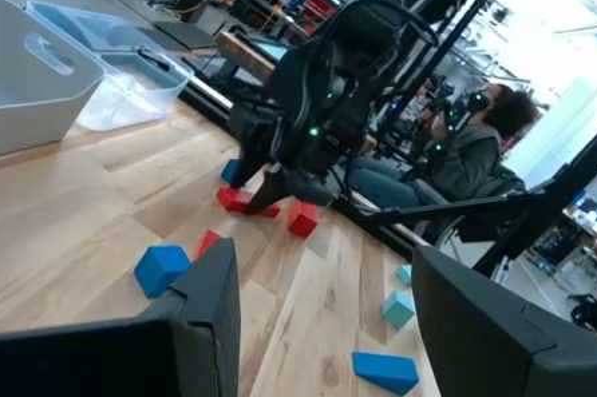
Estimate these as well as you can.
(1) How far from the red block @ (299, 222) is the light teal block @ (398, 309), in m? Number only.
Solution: 0.172
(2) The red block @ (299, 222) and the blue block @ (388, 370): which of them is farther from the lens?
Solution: red block
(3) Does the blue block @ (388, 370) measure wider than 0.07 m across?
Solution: No.
